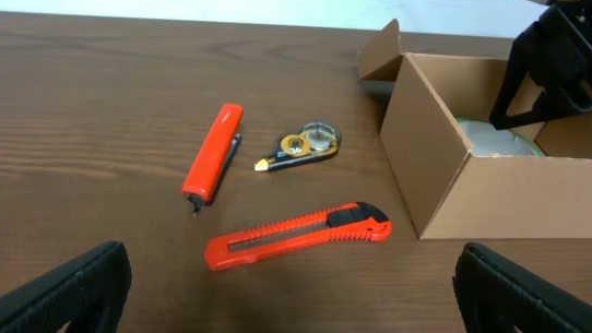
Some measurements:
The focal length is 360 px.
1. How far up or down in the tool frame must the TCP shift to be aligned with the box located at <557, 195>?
down 78 mm
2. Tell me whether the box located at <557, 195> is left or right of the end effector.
right
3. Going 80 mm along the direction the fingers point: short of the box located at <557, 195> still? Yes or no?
yes
